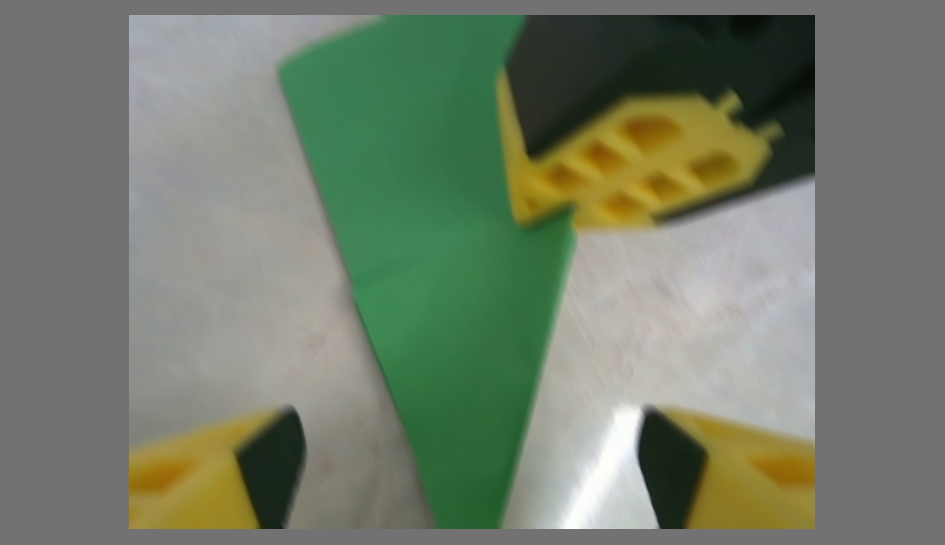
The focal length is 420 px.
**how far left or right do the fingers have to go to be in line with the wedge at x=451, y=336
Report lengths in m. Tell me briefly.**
0.006 metres to the left to line up with the wedge at x=451, y=336.

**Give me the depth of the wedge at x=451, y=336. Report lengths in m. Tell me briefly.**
0.137 metres.

